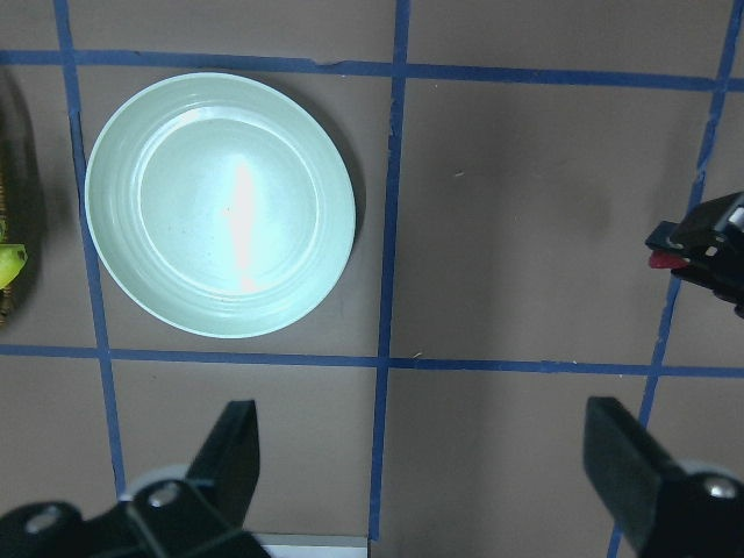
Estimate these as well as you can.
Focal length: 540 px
### What about the plate seen at 221,197, within 0.53m of the jaw tips? Reply YES or NO.
YES

